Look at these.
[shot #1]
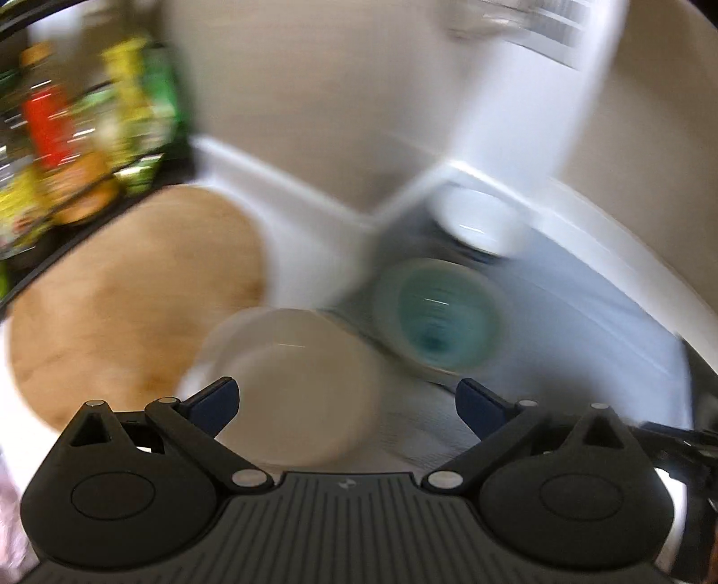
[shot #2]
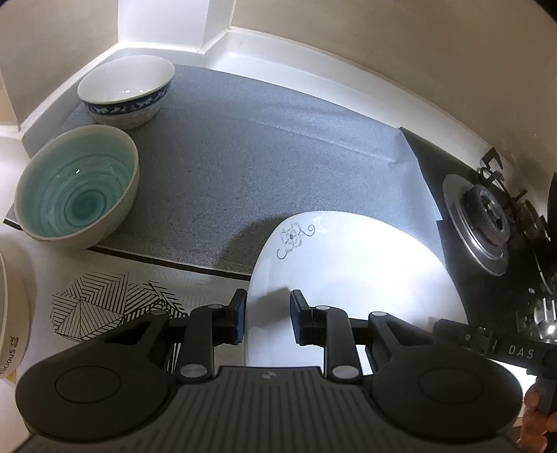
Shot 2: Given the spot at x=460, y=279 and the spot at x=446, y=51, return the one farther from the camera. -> The spot at x=446, y=51
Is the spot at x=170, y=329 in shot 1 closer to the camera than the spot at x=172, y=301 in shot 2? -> No
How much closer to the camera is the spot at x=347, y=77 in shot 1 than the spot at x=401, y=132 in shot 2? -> 6.3 in
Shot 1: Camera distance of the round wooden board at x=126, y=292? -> 11.0 in
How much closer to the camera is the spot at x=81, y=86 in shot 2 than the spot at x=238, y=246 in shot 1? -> 5.7 in
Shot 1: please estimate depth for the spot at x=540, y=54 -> 10.6 in
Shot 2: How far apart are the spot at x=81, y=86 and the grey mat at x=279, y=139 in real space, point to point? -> 9.8 in
